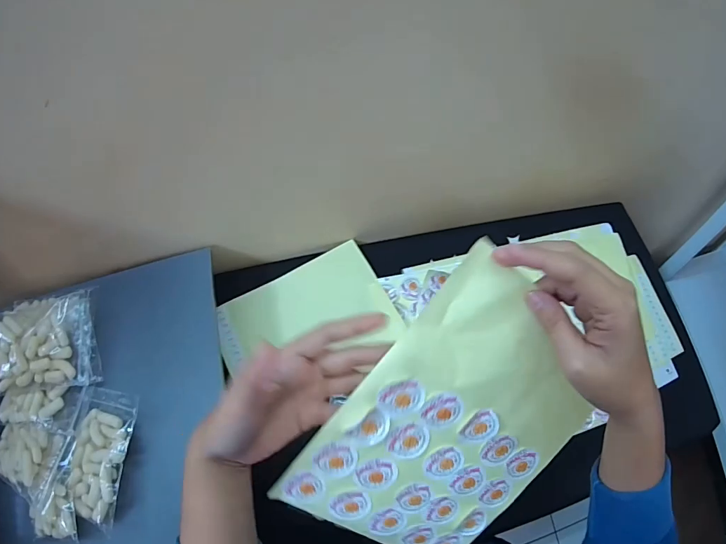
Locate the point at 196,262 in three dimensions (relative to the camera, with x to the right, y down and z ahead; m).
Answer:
(-0.193, -0.013, 0.476)

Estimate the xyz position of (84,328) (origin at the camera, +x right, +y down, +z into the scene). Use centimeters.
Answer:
(-31.1, 5.9, 40.6)

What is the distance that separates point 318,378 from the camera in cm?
27.5

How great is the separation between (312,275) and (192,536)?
0.349 meters

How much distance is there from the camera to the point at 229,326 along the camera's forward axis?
515mm

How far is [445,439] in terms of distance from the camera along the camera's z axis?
263 millimetres

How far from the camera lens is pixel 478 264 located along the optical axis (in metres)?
0.239

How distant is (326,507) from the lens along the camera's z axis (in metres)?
0.259

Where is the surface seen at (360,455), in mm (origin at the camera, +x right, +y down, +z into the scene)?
(-2, 114, 253)

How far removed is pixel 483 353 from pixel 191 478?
0.671 ft

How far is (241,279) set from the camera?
0.541 meters

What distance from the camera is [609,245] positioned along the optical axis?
0.554 meters

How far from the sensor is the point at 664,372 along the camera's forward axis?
1.566 feet

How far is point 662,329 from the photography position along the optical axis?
50.8cm
